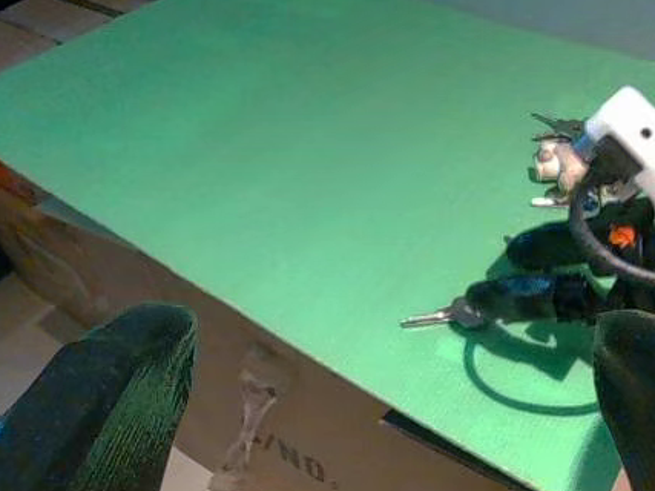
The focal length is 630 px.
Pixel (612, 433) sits 3.7 inches from the camera.
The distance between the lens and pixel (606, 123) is 10.5 inches.
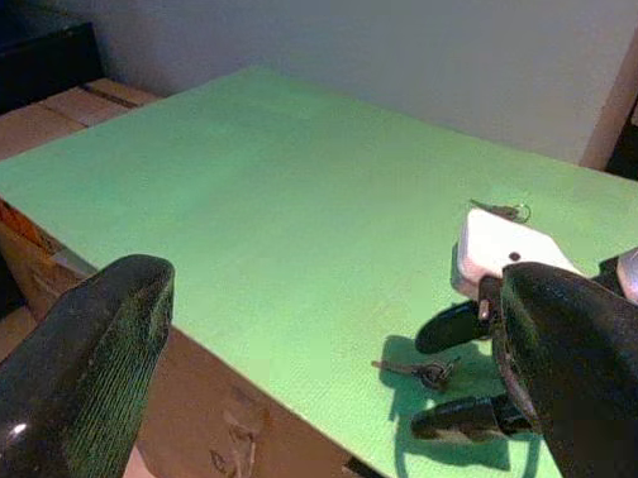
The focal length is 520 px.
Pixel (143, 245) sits 17.5 inches from the camera.
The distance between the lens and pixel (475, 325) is 10.7 inches.
